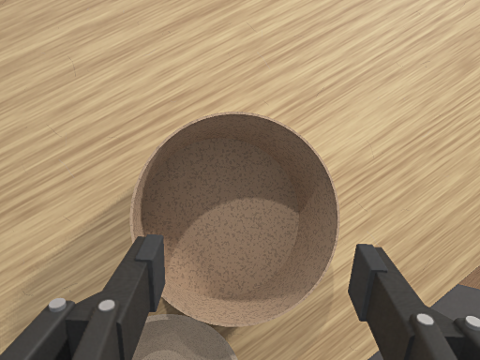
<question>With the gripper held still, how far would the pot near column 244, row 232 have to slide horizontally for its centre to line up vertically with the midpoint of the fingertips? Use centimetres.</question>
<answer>2.8 cm</answer>
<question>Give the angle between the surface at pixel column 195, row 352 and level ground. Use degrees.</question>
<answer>38°</answer>
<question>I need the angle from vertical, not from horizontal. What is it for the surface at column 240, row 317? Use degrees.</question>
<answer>0°</answer>
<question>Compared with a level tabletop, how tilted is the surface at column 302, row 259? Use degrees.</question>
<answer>89°</answer>
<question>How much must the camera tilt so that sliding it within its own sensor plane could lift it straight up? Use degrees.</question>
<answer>77°</answer>
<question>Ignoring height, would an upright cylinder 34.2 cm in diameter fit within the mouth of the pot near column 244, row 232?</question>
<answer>no</answer>
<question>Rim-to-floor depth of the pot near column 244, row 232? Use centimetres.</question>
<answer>8.7 cm</answer>
